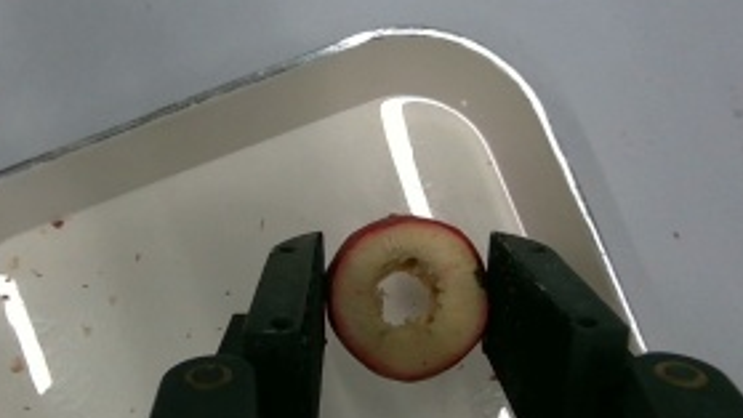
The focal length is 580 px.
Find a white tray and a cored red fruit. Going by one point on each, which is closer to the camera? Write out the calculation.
White tray: at (195, 123), depth: about 12.5 cm
Cored red fruit: at (379, 328), depth: about 8.6 cm
Compare the depths: 8.6 < 12.5
Closer to the camera: cored red fruit
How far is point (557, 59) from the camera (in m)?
0.138
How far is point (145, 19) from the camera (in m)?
0.144
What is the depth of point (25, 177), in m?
0.123
